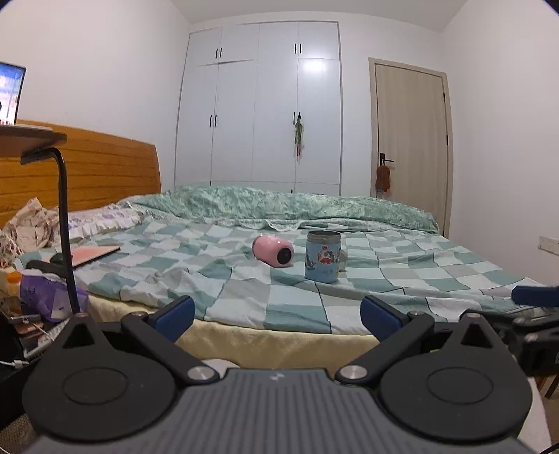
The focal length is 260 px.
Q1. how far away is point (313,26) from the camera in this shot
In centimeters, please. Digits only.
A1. 211.2

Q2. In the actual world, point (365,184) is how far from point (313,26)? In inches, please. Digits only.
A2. 71.3

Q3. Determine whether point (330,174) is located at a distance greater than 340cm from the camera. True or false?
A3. False.

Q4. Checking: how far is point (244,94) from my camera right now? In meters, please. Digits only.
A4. 2.335

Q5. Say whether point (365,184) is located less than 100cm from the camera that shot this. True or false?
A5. False.

